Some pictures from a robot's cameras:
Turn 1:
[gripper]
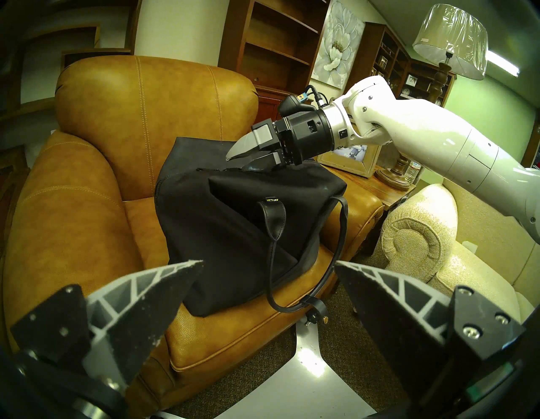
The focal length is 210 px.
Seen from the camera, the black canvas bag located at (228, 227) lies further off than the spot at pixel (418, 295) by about 245 millimetres.
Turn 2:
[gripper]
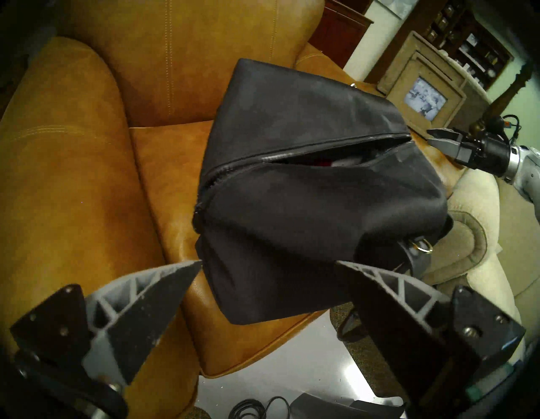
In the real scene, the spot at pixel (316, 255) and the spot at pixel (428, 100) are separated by 949 millimetres, point to point.
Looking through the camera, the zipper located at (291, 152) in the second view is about 150 millimetres away.
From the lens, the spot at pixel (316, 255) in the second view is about 141 millimetres away.
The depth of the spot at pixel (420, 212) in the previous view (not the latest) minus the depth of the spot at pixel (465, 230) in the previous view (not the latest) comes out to -259 millimetres.
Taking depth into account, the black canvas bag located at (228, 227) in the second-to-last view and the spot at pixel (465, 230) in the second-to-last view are 1319 millimetres apart.
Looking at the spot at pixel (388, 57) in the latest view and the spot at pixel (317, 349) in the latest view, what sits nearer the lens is the spot at pixel (317, 349) in the latest view.
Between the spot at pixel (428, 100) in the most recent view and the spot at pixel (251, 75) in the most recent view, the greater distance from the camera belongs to the spot at pixel (428, 100) in the most recent view.
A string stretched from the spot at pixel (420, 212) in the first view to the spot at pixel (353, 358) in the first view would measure 696 millimetres.
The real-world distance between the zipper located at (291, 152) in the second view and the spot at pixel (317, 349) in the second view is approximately 821 millimetres.
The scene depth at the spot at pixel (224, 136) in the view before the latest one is 823 millimetres.
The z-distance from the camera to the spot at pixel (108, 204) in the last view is 213 millimetres.
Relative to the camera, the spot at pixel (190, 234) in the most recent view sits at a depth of 346 millimetres.
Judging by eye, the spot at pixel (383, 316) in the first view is 72 millimetres from the camera.
